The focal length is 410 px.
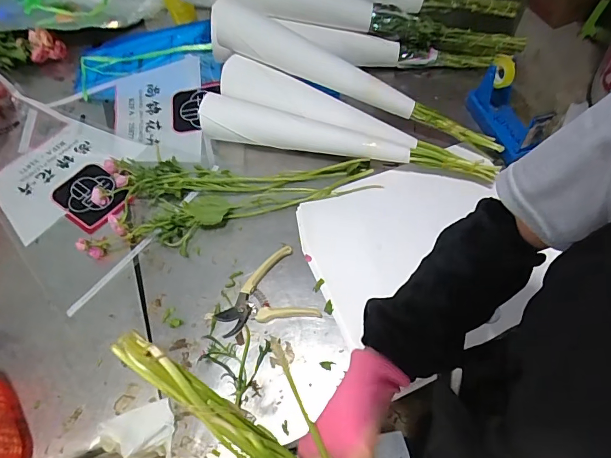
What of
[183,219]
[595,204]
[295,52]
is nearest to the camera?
[595,204]

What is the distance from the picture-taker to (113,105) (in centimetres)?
95.4

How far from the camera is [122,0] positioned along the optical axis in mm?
1233

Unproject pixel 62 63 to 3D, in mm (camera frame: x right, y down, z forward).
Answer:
(-586, -399, 1065)

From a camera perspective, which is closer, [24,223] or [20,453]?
[20,453]

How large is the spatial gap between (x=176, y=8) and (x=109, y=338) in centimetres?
84.3

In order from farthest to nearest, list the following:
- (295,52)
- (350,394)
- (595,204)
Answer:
(295,52) > (350,394) > (595,204)

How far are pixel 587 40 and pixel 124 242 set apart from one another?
2.602 meters

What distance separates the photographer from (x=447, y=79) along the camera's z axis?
3.014 feet

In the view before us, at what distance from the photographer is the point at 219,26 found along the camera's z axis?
0.842m

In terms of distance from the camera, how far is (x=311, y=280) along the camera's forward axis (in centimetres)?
67.8

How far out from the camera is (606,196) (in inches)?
9.82

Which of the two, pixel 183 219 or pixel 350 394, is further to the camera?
pixel 183 219

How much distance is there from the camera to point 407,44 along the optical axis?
2.981ft

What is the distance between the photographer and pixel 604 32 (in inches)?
85.55

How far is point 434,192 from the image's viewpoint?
77.2 centimetres

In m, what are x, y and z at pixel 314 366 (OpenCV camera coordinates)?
(0.015, 0.209, 0.607)

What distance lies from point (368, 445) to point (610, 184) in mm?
247

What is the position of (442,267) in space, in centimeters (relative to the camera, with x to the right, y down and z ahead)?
(12.6, 3.5, 36.0)

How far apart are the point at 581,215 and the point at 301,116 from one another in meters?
0.595

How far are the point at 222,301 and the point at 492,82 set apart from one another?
0.648m

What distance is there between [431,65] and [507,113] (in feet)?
0.736

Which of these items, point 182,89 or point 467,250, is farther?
point 182,89
